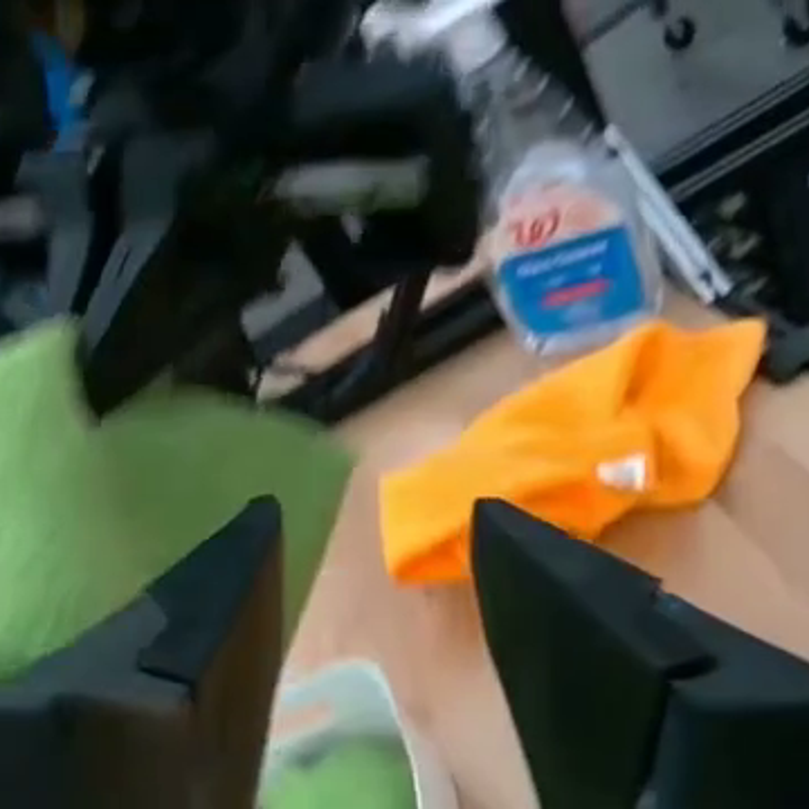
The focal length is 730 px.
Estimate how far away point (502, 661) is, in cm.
9.5
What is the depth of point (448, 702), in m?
0.402
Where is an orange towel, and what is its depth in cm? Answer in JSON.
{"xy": [610, 439], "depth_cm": 41.5}
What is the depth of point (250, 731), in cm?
7.3
